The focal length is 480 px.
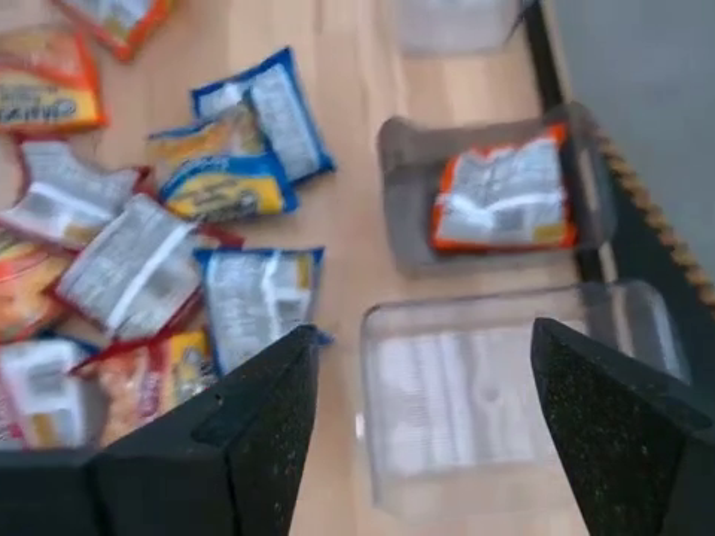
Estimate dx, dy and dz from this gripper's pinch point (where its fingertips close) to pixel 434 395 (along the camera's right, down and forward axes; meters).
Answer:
(0.057, 0.101, 0.341)

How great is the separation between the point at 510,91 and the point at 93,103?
0.447 m

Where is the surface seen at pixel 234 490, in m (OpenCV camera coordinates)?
(-0.015, 0.028, 0.061)

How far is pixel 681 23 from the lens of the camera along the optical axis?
1495 millimetres

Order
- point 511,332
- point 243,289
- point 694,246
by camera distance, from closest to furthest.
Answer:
point 243,289 → point 511,332 → point 694,246

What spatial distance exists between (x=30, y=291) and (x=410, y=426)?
14.36 inches

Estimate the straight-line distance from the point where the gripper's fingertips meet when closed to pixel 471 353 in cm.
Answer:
36.8

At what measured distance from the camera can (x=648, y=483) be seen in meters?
0.065

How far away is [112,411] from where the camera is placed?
400 mm

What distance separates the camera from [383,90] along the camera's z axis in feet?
1.743

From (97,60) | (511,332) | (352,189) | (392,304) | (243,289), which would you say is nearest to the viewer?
(392,304)

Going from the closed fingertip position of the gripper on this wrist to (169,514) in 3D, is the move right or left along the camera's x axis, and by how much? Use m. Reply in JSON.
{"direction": "left", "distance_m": 0.033}

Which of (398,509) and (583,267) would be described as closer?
(398,509)

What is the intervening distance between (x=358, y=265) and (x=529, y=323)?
0.582ft

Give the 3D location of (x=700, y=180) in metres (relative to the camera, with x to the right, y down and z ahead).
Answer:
(1.013, -0.257, 1.366)

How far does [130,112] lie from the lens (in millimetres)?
527

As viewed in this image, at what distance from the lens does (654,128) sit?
1.406 meters

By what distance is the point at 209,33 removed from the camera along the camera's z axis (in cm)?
55.1

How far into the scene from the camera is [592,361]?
0.262ft

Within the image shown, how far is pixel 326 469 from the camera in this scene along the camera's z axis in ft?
1.430

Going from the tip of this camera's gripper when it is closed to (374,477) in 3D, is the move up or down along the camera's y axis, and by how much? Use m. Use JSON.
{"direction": "down", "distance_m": 0.170}

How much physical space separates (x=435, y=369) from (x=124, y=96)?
44.1 cm

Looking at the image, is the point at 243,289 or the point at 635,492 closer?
the point at 635,492

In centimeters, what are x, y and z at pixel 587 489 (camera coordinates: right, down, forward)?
(4.0, 3.8, 8.2)

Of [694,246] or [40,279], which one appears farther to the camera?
[694,246]

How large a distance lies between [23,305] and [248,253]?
20.4cm

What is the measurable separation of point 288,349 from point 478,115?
1.609 ft
